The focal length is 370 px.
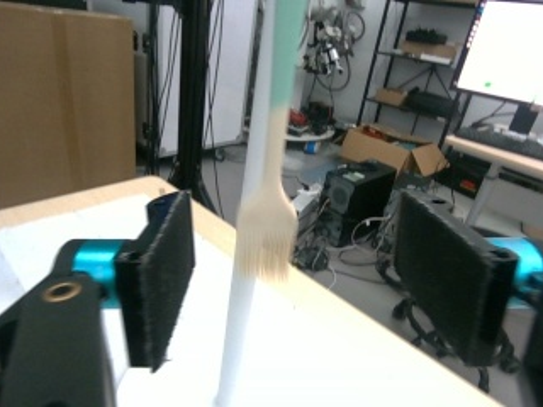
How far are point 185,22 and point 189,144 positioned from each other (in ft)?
1.483

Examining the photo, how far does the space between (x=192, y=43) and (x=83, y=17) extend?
0.743m

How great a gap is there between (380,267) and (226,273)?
50.26 inches

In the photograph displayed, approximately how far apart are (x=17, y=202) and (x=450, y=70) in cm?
298.0

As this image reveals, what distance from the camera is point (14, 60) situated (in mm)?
1528

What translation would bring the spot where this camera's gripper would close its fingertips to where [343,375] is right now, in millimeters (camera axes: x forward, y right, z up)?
(297, 75, -184)

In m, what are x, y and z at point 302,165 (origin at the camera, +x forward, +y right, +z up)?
(2.763, 0.229, 0.285)

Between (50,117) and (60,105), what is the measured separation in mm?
74

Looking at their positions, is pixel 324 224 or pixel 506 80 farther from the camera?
pixel 324 224

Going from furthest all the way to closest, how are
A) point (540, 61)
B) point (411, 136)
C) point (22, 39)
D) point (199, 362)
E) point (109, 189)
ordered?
point (411, 136) > point (22, 39) > point (540, 61) > point (109, 189) > point (199, 362)

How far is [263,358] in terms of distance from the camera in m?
0.400

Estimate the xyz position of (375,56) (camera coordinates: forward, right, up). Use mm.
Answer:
(3016, 841, 1191)

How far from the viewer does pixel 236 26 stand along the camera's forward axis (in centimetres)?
236.3

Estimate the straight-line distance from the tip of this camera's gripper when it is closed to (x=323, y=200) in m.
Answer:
1.725

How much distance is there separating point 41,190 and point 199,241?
63.45 inches

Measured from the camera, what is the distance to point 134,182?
0.783 meters

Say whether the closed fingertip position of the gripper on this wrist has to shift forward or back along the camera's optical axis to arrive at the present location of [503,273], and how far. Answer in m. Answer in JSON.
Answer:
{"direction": "back", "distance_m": 0.043}

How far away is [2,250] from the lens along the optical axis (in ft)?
1.669

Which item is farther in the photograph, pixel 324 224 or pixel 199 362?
pixel 324 224

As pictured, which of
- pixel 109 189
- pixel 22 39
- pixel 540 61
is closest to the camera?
pixel 109 189

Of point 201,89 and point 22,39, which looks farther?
point 22,39

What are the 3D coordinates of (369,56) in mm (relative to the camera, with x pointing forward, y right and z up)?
(3165, 825, 1251)

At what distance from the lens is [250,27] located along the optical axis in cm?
245.2

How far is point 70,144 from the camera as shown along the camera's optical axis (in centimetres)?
182.4

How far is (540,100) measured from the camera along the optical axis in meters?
1.442

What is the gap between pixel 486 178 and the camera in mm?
1751

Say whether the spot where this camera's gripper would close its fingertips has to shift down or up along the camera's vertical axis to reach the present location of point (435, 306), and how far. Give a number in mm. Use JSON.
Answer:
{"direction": "down", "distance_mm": 18}
